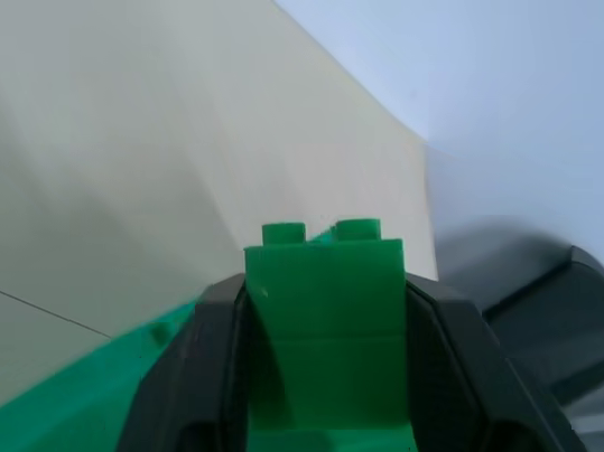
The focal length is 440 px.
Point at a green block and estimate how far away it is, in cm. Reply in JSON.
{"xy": [327, 360], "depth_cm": 7.9}
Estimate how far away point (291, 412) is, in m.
0.082
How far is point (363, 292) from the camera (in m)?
0.078
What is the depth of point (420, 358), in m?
0.073
